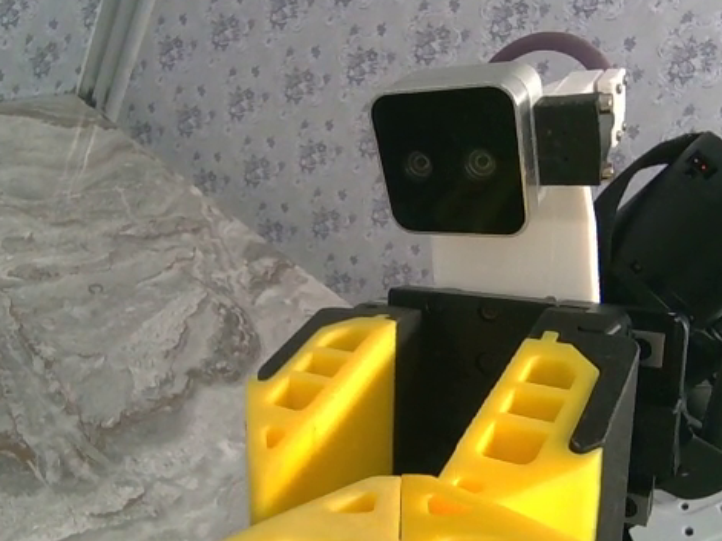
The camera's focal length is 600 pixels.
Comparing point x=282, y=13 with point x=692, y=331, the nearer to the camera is point x=692, y=331.
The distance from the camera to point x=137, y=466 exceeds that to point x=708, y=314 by 24.7cm.
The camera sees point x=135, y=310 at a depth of 55.3cm.
